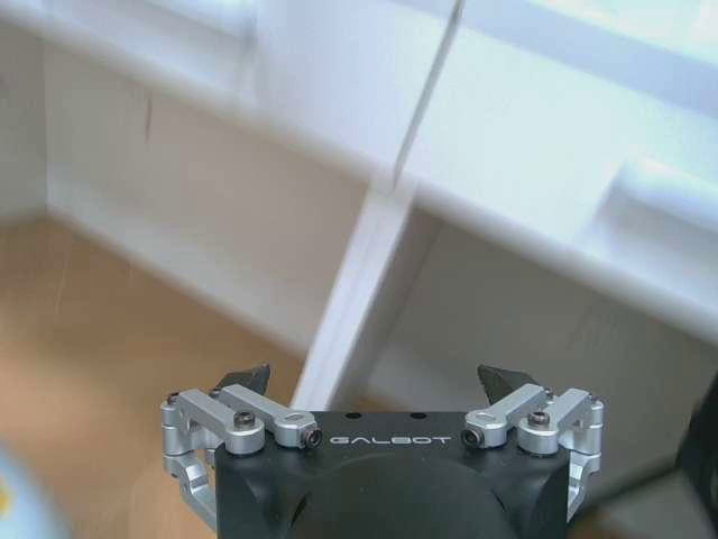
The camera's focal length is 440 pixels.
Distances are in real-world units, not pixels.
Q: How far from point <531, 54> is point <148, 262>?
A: 995 mm
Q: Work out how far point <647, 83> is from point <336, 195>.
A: 611 mm
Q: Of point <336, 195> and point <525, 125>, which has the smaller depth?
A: point <525, 125>
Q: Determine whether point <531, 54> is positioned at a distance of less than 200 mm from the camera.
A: no
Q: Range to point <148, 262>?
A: 1057 mm
